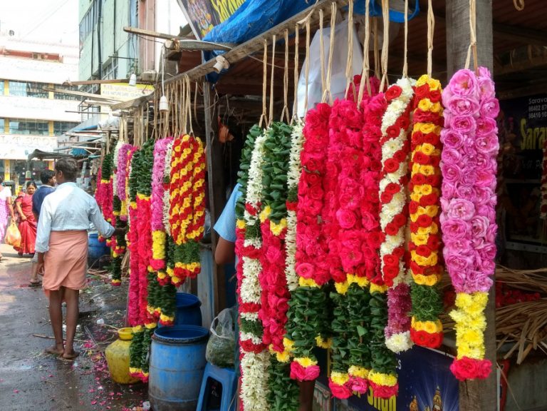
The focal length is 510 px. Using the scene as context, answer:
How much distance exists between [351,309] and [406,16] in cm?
125

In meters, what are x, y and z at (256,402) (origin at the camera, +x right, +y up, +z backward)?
(-0.10, -1.15, -2.96)

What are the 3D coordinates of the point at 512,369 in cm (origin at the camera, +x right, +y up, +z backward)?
(114, -79, -246)

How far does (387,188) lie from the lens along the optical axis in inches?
77.1

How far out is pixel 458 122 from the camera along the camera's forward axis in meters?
1.69

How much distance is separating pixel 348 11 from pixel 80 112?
9.42m

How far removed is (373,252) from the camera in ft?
6.85

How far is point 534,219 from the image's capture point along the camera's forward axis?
4.47 meters

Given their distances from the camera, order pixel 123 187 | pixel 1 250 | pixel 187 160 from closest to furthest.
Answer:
1. pixel 187 160
2. pixel 123 187
3. pixel 1 250

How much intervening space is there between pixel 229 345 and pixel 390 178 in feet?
7.36

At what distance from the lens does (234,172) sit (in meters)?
5.71

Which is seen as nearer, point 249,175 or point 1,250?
point 249,175

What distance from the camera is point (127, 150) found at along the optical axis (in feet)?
19.8

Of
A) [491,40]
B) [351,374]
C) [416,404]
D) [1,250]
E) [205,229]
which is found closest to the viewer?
[491,40]

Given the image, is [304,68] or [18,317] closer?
[304,68]

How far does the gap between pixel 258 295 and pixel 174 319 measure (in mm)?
1734

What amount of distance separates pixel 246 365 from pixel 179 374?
1320 mm

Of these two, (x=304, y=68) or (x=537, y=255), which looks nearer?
(x=304, y=68)

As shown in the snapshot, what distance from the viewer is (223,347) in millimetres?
3731

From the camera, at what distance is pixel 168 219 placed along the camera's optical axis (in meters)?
4.22

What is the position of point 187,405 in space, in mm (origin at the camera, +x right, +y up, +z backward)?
(-695, -1616, -4087)

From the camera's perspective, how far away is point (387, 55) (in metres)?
2.18

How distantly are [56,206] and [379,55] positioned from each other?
11.6 ft
